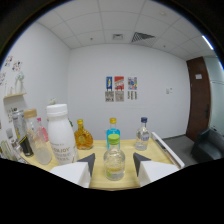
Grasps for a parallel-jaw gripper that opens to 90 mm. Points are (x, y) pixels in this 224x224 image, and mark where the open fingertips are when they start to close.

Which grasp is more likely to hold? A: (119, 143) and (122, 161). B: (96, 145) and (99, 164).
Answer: A

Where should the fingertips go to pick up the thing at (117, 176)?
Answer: [[94, 154], [133, 149]]

